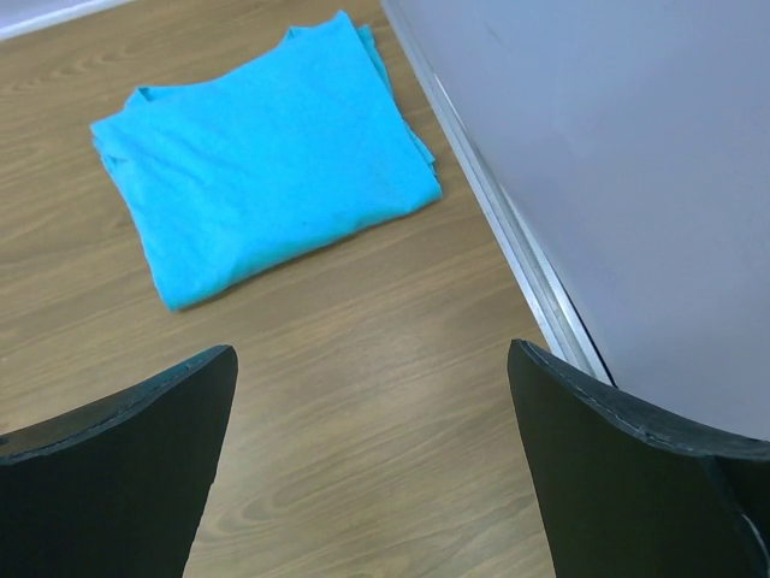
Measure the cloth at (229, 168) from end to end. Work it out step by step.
True size ≈ 24.4 cm
Edges: (130, 211), (392, 100)
Apparent size = √((392 − 130)² + (211 − 100)²) = 285 px
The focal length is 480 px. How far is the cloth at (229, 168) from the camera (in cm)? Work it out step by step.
Depth = focal length × true size ÷ apparent size = 480 × 24.4 ÷ 285 = 41.1 cm
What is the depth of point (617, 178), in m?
0.288
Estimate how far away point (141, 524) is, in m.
0.093
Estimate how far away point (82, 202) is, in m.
0.424
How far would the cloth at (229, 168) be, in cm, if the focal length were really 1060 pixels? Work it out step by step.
Depth = focal length × true size ÷ apparent size = 1060 × 24.4 ÷ 285 = 90.8 cm
